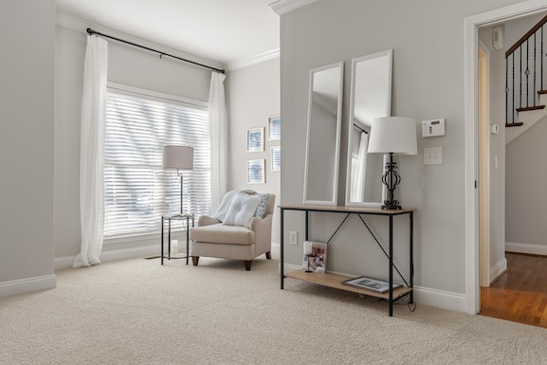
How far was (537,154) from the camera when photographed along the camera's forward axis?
5013mm

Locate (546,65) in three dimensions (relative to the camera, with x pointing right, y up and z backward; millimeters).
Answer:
(3945, 1684, -5544)

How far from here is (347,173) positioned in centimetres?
328

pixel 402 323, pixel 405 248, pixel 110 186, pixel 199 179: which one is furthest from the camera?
pixel 199 179

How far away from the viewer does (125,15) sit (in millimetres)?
4243

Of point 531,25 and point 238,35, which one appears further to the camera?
point 531,25

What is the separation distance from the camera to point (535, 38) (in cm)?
542

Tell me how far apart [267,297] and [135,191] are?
103 inches

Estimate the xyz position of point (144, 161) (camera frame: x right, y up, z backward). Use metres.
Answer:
(-1.68, 0.27, -4.97)

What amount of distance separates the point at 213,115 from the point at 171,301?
10.8 feet

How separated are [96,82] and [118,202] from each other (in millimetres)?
1443

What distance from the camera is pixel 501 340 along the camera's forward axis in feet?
7.33

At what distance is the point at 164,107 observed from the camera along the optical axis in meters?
5.22

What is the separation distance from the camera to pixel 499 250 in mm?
3992

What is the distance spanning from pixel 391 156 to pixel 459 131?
50 centimetres

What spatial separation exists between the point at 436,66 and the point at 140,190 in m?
3.73

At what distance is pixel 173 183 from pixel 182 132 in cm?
74

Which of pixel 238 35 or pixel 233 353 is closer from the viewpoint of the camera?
pixel 233 353

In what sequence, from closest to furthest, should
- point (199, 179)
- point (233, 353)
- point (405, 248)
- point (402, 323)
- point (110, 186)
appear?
point (233, 353) < point (402, 323) < point (405, 248) < point (110, 186) < point (199, 179)

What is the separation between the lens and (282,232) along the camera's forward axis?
3443 millimetres

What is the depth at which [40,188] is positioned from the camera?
3369mm

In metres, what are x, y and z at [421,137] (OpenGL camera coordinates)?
(1.13, 0.34, -2.94)
